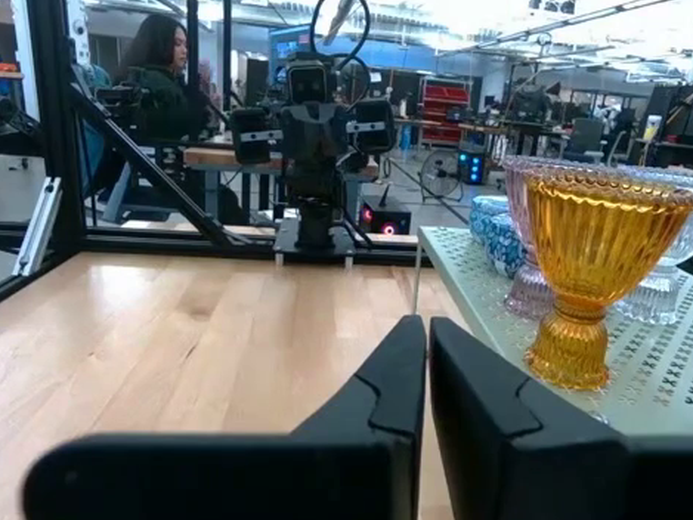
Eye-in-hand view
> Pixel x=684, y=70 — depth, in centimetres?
427.5
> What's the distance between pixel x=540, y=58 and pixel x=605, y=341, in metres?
5.169
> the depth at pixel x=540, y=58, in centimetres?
459.5
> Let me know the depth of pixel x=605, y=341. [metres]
0.210
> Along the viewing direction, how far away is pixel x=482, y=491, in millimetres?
65
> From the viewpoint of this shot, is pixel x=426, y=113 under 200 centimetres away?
no
